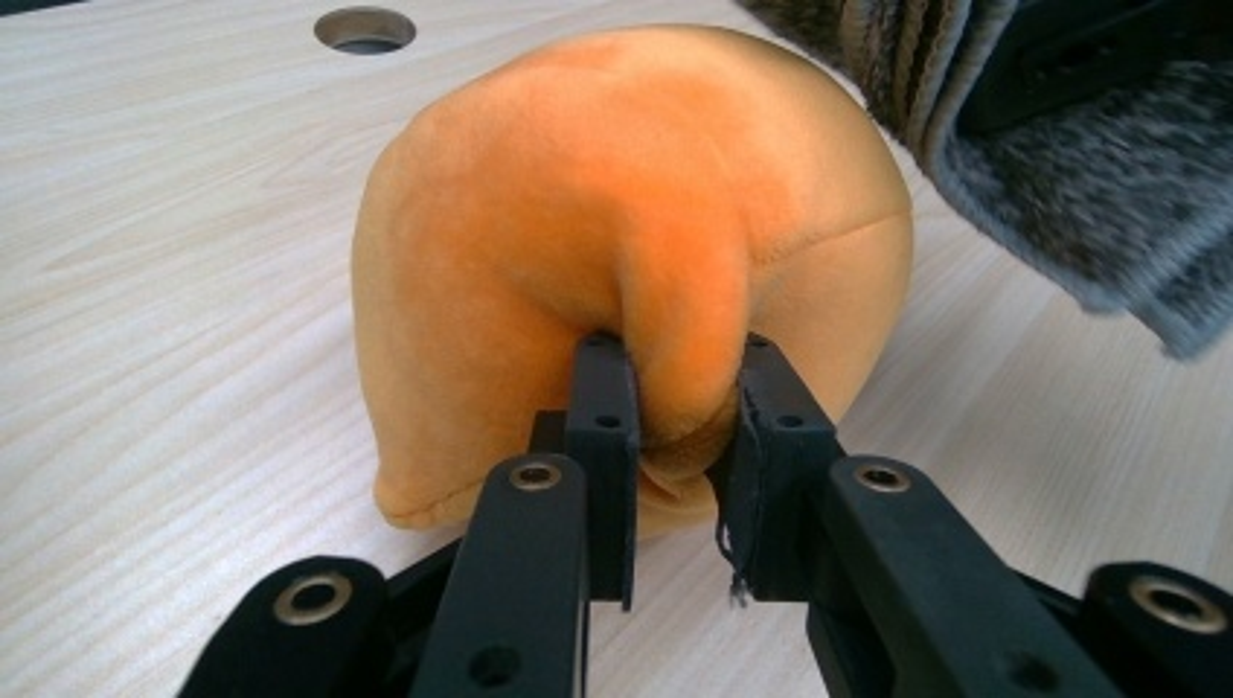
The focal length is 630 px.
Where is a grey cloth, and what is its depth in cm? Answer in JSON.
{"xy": [1048, 187], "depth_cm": 13.3}
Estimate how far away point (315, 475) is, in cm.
17.6
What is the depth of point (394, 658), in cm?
6.1
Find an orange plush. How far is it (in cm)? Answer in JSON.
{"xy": [641, 248], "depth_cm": 8.5}
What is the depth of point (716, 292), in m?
0.084
